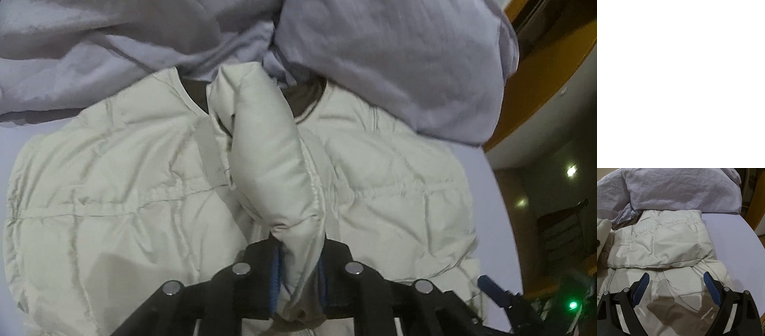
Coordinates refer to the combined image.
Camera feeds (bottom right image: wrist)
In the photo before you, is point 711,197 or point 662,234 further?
point 711,197

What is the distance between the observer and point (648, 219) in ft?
0.761

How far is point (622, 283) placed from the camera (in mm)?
128

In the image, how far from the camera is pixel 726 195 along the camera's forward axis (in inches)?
9.25

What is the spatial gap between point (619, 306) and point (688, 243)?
19.5cm

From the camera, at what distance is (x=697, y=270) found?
0.468 ft

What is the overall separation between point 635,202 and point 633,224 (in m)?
0.099

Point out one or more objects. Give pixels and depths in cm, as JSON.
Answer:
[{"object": "pale round table", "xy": [735, 240], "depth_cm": 21.9}, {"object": "rumpled lavender duvet", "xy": [676, 187], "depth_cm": 20.8}]

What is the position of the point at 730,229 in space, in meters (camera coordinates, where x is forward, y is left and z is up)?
(0.246, -0.185, 0.083)

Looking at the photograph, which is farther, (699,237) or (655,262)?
(699,237)

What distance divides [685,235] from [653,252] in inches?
2.69

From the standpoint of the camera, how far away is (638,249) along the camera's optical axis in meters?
0.156

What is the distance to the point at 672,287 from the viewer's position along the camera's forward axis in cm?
12.6

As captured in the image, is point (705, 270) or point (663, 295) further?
point (705, 270)

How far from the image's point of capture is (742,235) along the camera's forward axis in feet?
0.758

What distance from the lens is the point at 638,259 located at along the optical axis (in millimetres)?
140

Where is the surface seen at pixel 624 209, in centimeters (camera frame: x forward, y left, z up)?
(27.1, 26.9, 20.6)

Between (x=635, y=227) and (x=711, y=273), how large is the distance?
0.246 metres
